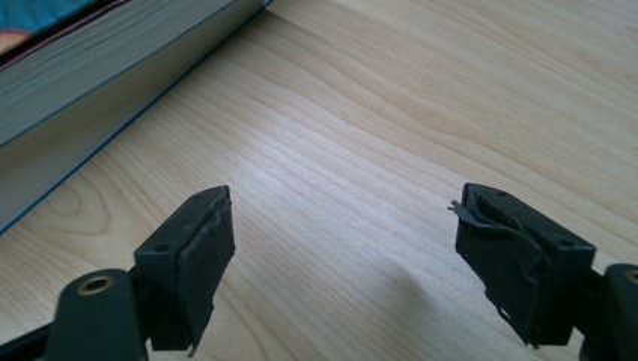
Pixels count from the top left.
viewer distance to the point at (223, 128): 5.8in
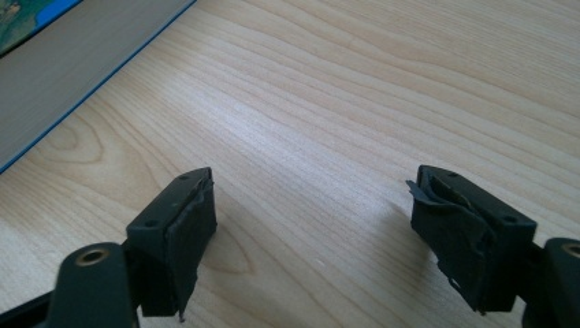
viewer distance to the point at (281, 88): 5.4in
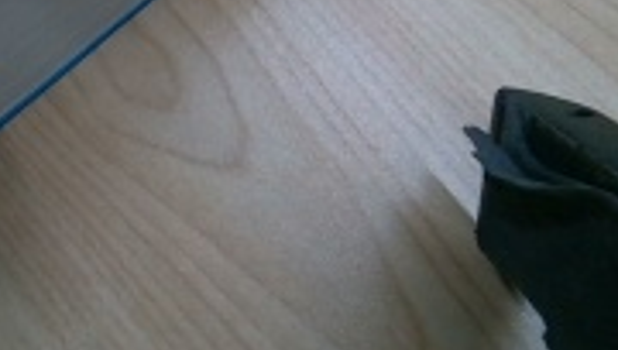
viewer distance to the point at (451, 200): 4.5in
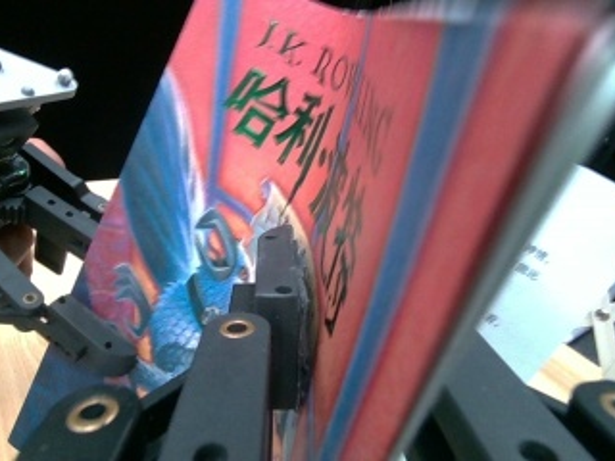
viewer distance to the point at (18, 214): 7.2in
